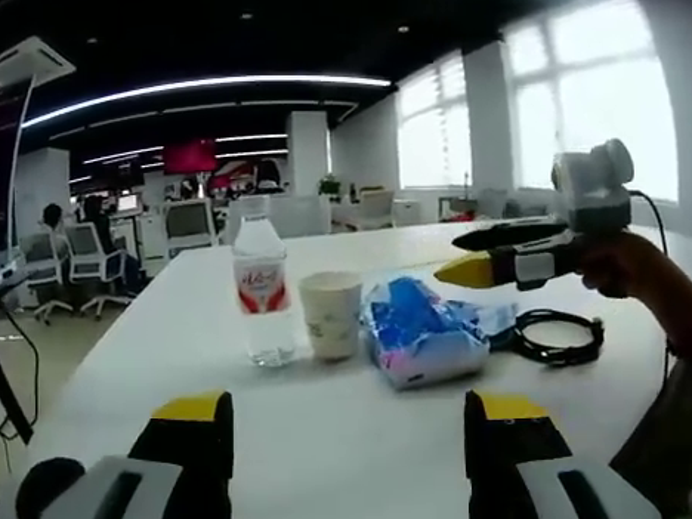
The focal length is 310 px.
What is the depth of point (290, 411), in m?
0.239
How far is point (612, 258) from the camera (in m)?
0.203
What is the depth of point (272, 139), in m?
5.606
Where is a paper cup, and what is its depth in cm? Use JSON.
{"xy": [330, 294], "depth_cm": 30.1}
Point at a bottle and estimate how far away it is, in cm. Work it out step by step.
Position in the image: (259, 250)
Endpoints: (236, 283), (285, 279)
Size in pixels = sqrt((285 - 236)^2 + (283 - 279)^2) = 49 px
Physical size ≈ 4.8 cm
Distance from the camera = focal length * physical size / size in pixels = 310 * 4.8 / 49 = 30.4 cm
